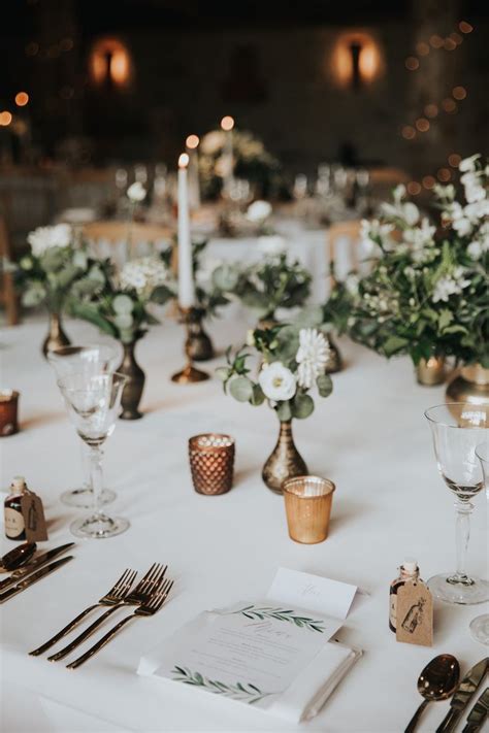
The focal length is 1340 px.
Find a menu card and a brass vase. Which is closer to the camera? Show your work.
Menu card: pixel (262, 644), depth ≈ 126.1 cm
Brass vase: pixel (131, 384), depth ≈ 187.6 cm
Compare the depths: 126.1 < 187.6
Closer to the camera: menu card
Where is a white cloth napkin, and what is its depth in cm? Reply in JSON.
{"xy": [315, 684], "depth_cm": 120.5}
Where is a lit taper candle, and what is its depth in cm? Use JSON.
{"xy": [185, 239], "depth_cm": 196.8}
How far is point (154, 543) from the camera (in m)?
1.478
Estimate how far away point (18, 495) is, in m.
1.488
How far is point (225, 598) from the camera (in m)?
1.357
